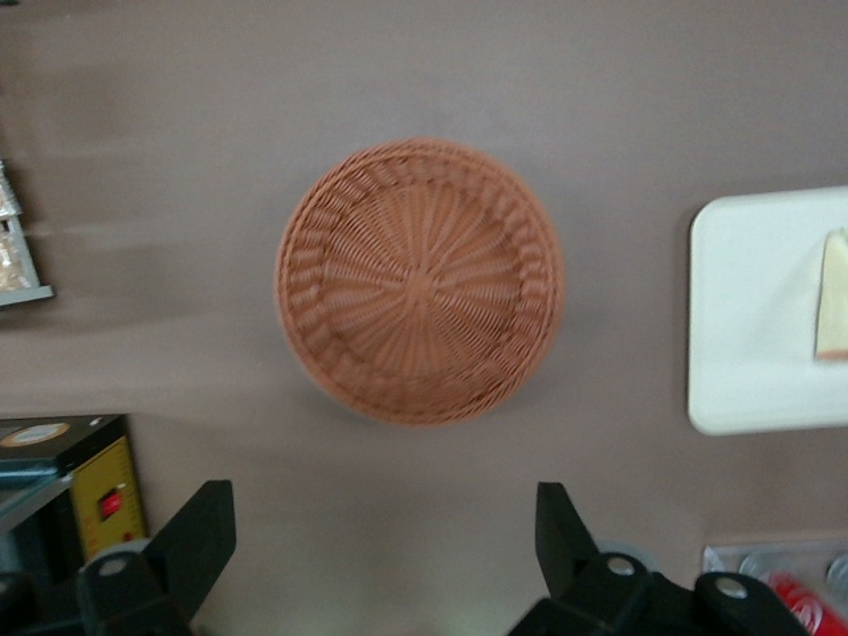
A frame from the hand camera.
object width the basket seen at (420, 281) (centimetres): 29
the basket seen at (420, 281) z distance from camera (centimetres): 56
